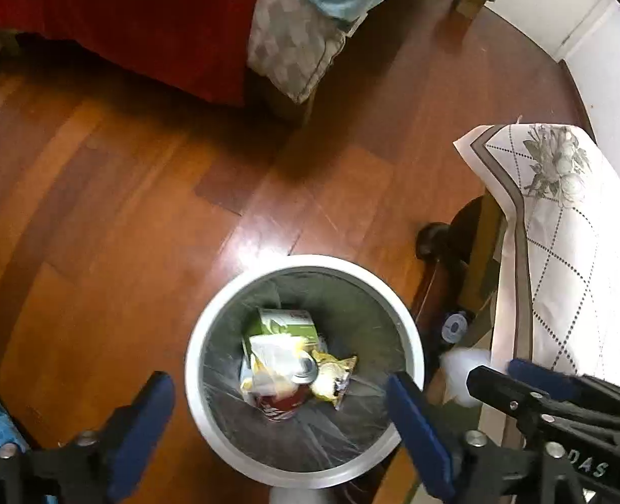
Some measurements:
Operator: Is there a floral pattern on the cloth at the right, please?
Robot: Yes, there is
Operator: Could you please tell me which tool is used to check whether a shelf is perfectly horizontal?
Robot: A spirit level
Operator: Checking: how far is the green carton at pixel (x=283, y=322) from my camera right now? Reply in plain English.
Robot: The camera depth at the green carton at pixel (x=283, y=322) is 42.3 centimeters.
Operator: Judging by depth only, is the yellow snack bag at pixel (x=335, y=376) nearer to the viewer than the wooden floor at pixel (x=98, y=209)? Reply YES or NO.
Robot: YES
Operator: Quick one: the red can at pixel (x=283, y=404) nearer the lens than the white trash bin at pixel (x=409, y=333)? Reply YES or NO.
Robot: NO
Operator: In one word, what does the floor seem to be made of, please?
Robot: Wood
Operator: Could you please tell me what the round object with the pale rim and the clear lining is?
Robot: A trash bin
